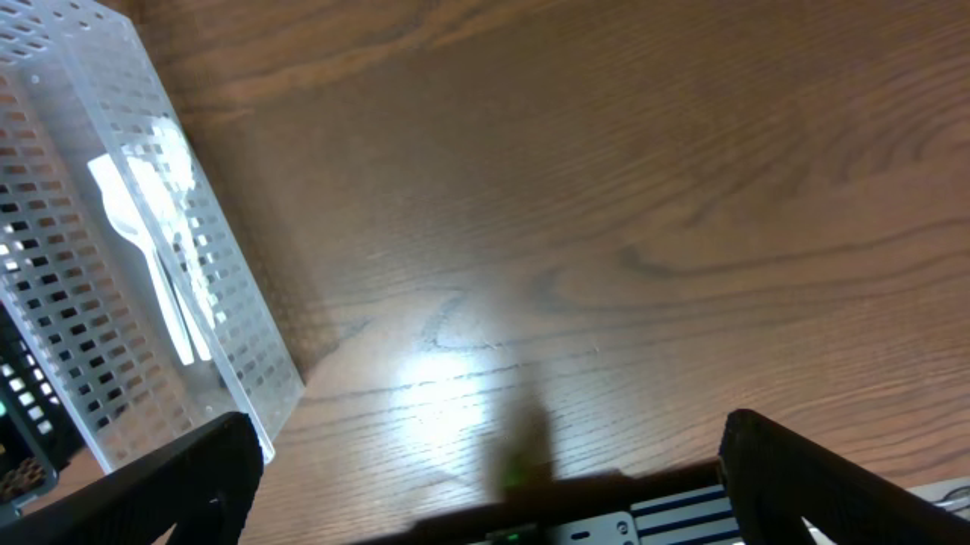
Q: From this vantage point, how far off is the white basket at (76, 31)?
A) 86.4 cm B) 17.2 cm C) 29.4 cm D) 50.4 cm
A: C
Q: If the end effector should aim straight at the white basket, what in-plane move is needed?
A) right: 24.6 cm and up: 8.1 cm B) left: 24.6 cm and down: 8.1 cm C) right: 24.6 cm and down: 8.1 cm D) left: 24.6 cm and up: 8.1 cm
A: D
